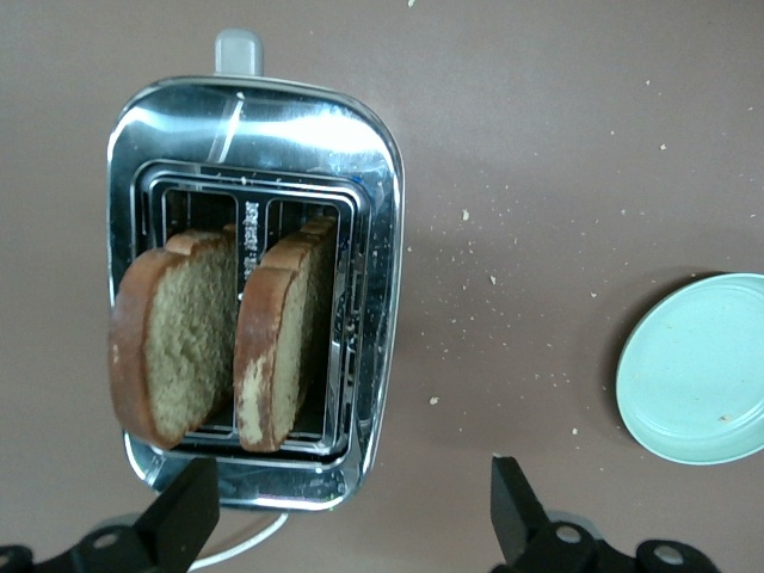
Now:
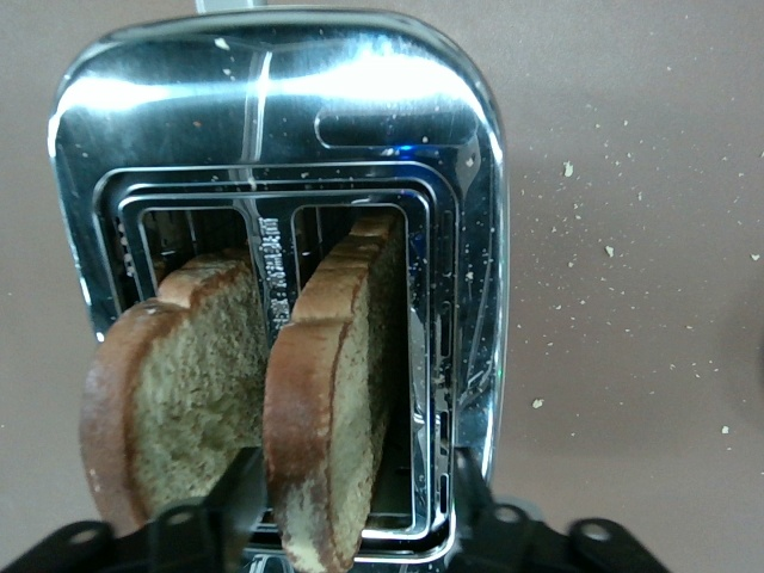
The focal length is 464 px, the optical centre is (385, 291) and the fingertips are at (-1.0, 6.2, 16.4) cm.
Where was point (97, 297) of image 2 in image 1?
[120, 244]
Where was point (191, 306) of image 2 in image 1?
[191, 254]
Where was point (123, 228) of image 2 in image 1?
[150, 199]
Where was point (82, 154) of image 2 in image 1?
[134, 147]
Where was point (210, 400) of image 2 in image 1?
[191, 323]
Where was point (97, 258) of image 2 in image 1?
[127, 217]
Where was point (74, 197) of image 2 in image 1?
[121, 174]
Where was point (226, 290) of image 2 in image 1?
[211, 251]
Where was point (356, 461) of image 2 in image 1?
[289, 377]
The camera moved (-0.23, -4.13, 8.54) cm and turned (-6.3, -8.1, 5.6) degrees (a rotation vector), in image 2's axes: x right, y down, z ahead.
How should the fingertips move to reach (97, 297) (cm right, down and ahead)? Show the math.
Same point in image 1: (120, 244)
Lens distortion: small
With the camera's turn undone = (120, 244) rotated by (6.3, 8.1, -5.6) degrees = (193, 218)
Parallax in x = 193 - 97 = 96 px
Pixels from centre = 193 - 385 = -192 px
Depth = (focal length * move right - pixels from centre * move ahead) / parallax = (464 * (-0.23) - (-192) * 8.54) / 96 = (-106.72 - (-1639.68)) / 96 = 1532.96 / 96 = 16.0 cm
Right of the camera = (x - centre x) * depth / focal length = (97 - 385) * 16.0 / 464 = -9.9 cm
Down from the camera = (y - centre y) * depth / focal length = (297 - 291) * 16.0 / 464 = 0.2 cm
From the fingertips = (right, down, depth) - fingertips = (-9.9, 0.2, 16.0) - (-1.0, 6.2, 16.4) = (-8.9, -6.0, -0.4) cm
Would the fingertips close on that exact spot? no
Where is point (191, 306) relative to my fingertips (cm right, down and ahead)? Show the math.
Same point in image 1: (191, 254)
Lens distortion: small
With the camera's turn undone = (191, 254) rotated by (6.3, 8.1, -5.6) degrees = (257, 220)
Parallax in y = 220 - 306 = -86 px
Pixels from centre = 220 - 291 = -71 px
Depth = (focal length * move down - pixels from centre * move ahead) / parallax = (464 * (-4.13) - (-71) * 8.54) / (-86) = (-1916.32 - (-606.34)) / (-86) = -1309.98 / (-86) = 15.2 cm
Right of the camera = (x - centre x) * depth / focal length = (191 - 385) * 15.2 / 464 = -6.4 cm
Down from the camera = (y - centre y) * depth / focal length = (306 - 291) * 15.2 / 464 = 0.5 cm
From the fingertips = (right, down, depth) - fingertips = (-6.4, 0.5, 15.2) - (-1.0, 6.2, 16.4) = (-5.4, -5.7, -1.2) cm
Would the fingertips close on that exact spot? no
